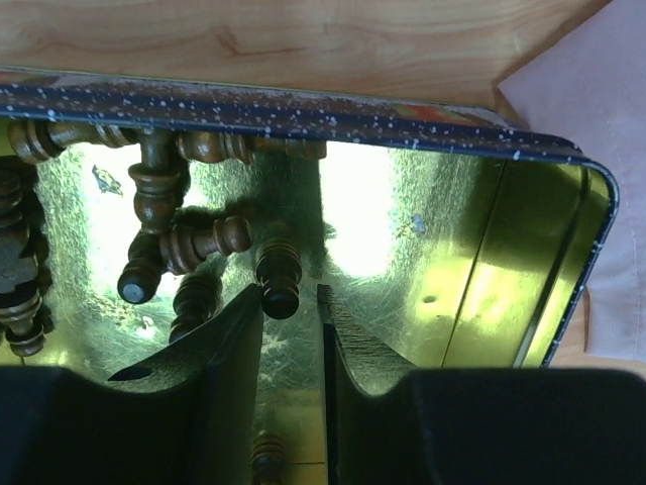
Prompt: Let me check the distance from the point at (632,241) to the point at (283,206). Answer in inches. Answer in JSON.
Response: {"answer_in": 4.3}

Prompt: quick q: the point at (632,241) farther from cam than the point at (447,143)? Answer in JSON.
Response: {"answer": true}

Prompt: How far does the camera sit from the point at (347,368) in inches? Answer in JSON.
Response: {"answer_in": 3.1}

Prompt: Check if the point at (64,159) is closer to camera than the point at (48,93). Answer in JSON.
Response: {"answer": false}

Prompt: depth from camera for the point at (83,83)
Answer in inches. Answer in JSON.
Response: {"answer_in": 4.0}

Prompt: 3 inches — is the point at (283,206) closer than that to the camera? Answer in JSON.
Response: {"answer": false}

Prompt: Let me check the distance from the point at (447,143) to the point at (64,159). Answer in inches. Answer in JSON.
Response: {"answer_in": 4.4}

